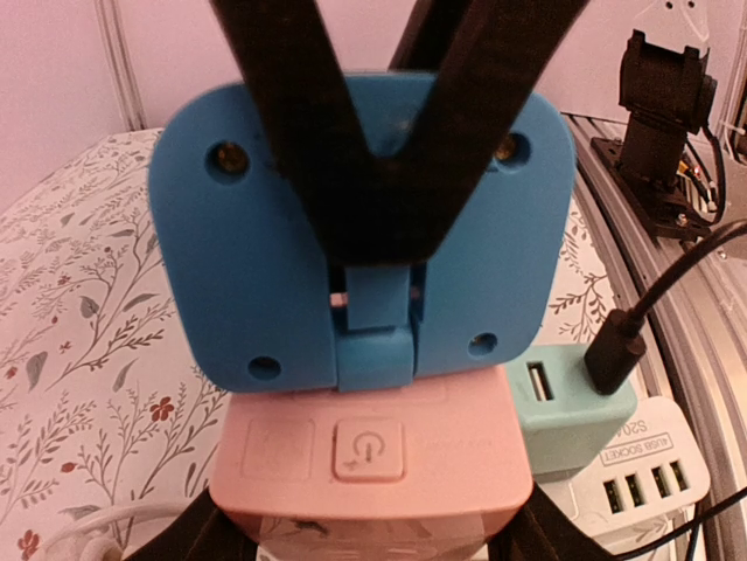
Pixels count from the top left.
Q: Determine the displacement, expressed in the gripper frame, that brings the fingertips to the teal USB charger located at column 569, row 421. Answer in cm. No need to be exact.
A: 5 cm right, 2 cm up and 0 cm back
